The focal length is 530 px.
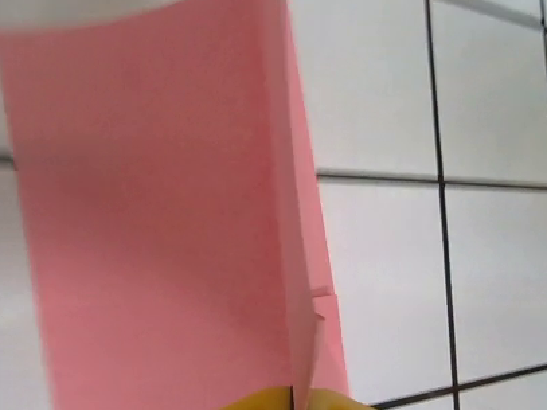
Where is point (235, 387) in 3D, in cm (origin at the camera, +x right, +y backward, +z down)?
(-1.3, -19.0, 6.6)

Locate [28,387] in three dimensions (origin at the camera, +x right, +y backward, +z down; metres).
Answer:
(-0.074, -0.161, 0.055)

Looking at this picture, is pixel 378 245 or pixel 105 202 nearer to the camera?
pixel 105 202

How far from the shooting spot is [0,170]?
16.5cm

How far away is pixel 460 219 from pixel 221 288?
0.443 feet

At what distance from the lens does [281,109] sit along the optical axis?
8.37 inches

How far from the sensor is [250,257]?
0.198m

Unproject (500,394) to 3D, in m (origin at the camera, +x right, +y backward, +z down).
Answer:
(0.116, -0.263, 0.097)

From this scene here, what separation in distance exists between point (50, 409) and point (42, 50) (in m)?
0.114

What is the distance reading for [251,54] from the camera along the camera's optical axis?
0.209 metres

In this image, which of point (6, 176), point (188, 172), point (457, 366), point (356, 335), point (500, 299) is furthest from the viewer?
point (500, 299)

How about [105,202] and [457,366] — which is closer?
[105,202]

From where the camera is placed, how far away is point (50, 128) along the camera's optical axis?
0.172 metres

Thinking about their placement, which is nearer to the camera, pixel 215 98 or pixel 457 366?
pixel 215 98

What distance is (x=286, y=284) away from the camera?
0.204 m

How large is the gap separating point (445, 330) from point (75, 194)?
176 mm

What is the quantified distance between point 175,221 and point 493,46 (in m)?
0.212

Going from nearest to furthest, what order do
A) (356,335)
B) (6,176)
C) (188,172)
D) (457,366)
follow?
(6,176)
(188,172)
(356,335)
(457,366)

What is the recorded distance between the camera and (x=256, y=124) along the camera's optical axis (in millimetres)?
206

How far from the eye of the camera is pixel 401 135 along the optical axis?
9.81 inches

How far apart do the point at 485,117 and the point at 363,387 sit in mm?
157

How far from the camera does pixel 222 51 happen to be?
0.203 m

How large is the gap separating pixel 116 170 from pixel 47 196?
2.3 cm
